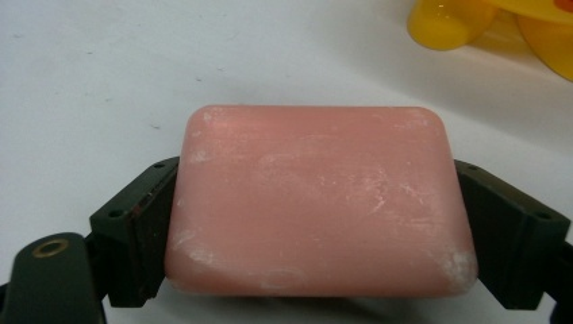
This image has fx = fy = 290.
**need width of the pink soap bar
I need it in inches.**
roughly 1.9 inches

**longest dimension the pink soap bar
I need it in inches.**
2.8 inches end to end.

